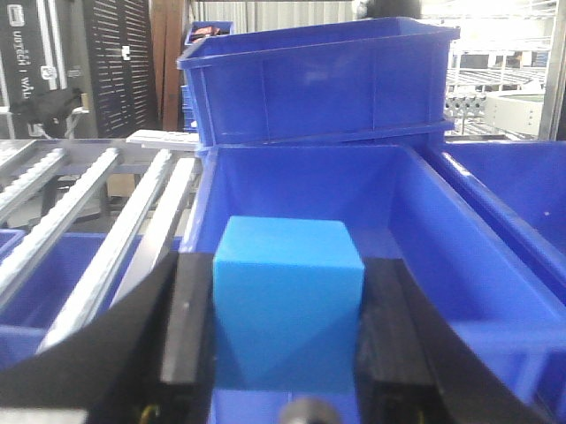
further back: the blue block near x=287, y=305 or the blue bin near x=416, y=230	The blue bin
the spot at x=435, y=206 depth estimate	0.625 m
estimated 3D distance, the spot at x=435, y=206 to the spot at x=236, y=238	0.570 m
